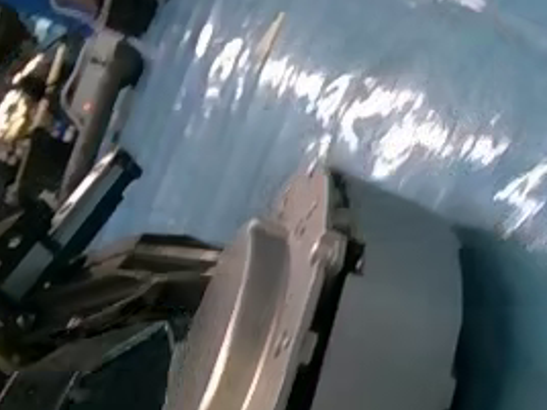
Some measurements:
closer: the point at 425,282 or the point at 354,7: point at 425,282
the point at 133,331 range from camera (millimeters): 100
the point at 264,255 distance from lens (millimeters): 148
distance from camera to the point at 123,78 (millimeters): 786
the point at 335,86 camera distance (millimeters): 267
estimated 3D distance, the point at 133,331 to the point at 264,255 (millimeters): 51
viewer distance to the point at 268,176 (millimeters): 302
